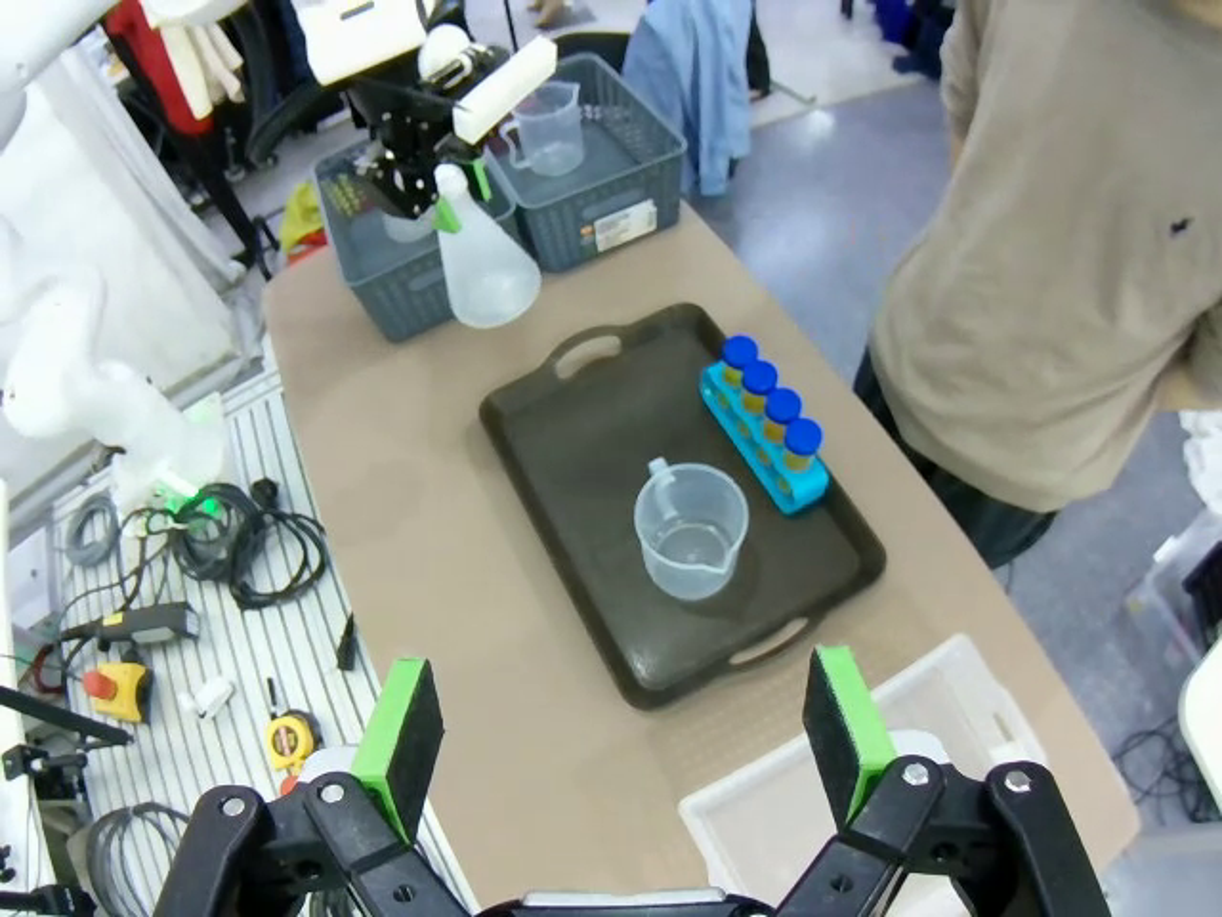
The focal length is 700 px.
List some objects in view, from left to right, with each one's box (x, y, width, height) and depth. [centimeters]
red emergency stop button: [82, 671, 36, 30], 72.0 cm
yellow tape measure: [265, 711, 52, 63], 72.9 cm
gray plastic basket: [315, 143, 206, 199], 76.9 cm
dark brown tray: [479, 304, 407, 405], 75.7 cm
gray plastic basket: [485, 53, 200, 218], 78.8 cm
clear plastic beaker: [500, 80, 84, 98], 88.7 cm
light blue cloth: [622, 0, 130, 197], 165.1 cm
clear plastic beaker: [634, 458, 114, 144], 66.5 cm
white plastic tray: [680, 634, 366, 283], 55.5 cm
blue test tube rack: [699, 361, 132, 155], 65.4 cm

